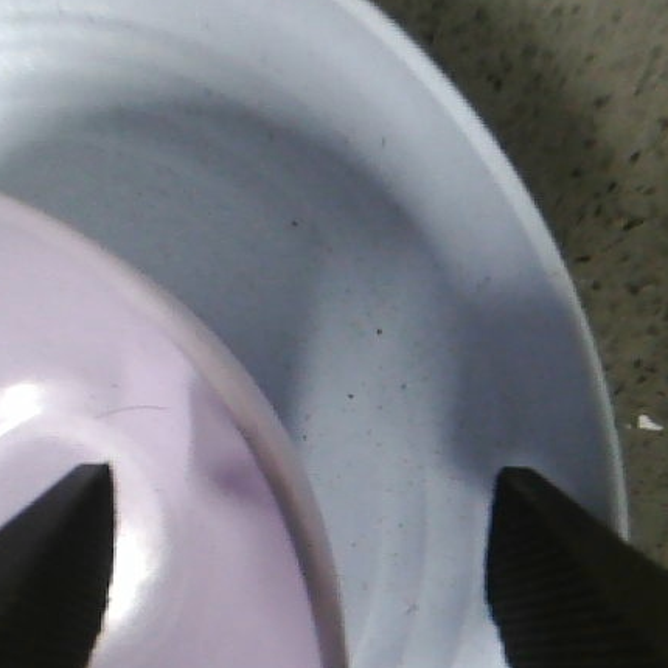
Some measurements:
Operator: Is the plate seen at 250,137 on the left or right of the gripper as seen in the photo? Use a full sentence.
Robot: Horizontally, the plate seen at 250,137 is offset from the gripper to the left.
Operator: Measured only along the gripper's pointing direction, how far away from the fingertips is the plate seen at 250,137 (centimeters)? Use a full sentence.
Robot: Ignoring sideways offset, the plate seen at 250,137 is ahead of the fingertips along the gripper's axis by 4.6 cm.
